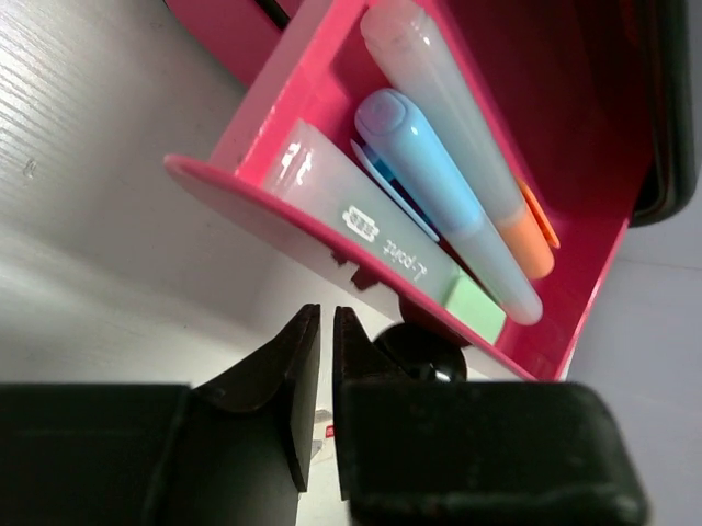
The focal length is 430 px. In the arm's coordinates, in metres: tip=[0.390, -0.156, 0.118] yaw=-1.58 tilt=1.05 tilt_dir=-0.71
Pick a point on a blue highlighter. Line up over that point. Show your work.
Blue highlighter: pixel (439, 186)
Going straight down, the gripper lands at: (327, 315)
Gap right in the image ~ 0.008 m
Gap up in the image ~ 0.043 m
Image right, in the arm's axes = (cos(yaw), sin(yaw)) = (cos(-1.58), sin(-1.58)) = (-0.009, -1.000)
Image up, in the arm's axes = (-sin(yaw), cos(yaw)) = (1.000, -0.009)
Move = gap right * image right + gap up * image up = 0.008 * (-0.009, -1.000) + 0.043 * (1.000, -0.009) = (0.043, -0.008) m
Target = tip + move = (0.390, -0.156) + (0.043, -0.008) = (0.433, -0.164) m
Length of the move = sqrt(0.043**2 + (-0.008)**2) = 0.044 m
Already lined up (within 0.02 m)? 0.044 >= 0.02, so no
